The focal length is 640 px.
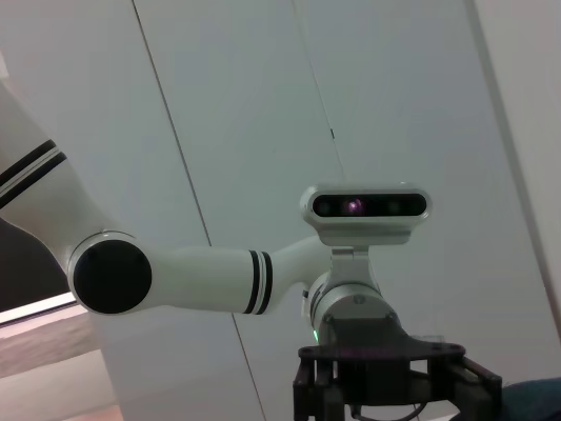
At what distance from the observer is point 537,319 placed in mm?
1488

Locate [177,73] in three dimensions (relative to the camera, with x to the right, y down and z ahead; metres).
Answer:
(-0.238, -0.317, 1.473)

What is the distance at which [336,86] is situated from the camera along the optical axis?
1.44 m

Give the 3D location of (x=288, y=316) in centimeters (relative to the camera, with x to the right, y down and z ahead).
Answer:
(2.1, 25.8, 155.2)

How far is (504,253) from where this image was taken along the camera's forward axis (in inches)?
57.51

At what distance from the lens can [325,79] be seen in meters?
1.44

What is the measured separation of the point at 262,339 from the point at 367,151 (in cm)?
52.7

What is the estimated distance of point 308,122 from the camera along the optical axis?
1.47m

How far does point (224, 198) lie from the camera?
151.9 cm

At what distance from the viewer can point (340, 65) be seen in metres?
1.43

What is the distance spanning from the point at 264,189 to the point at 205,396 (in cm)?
54.5

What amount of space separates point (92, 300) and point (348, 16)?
1006 mm

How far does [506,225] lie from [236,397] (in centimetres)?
77.4

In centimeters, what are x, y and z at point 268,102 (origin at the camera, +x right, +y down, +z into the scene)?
(-2.7, -24.9, 146.7)

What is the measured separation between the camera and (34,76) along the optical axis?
59.60 inches

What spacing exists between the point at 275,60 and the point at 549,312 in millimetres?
855

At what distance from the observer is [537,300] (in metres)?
1.48

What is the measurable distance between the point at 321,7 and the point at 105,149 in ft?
1.98
